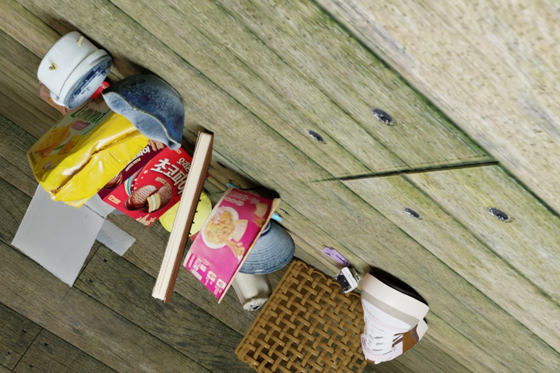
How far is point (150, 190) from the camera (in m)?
0.892
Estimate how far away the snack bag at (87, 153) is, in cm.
85.0
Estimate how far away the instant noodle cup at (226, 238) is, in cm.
87.4
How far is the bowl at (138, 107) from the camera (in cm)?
70.1
